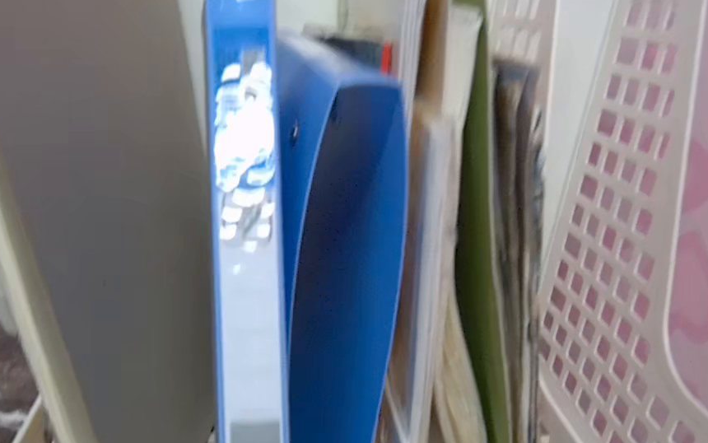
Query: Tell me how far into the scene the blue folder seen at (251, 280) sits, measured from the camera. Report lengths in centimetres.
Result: About 14.8 centimetres.
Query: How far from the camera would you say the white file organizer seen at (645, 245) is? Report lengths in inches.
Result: About 13.2 inches.
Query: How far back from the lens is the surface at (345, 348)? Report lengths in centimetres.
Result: About 21.1 centimetres.
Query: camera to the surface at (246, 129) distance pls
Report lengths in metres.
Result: About 0.151 metres.
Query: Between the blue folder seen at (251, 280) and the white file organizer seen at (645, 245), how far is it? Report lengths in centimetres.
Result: About 27.3 centimetres.
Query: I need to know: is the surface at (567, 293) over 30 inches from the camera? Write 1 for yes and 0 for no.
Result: 0
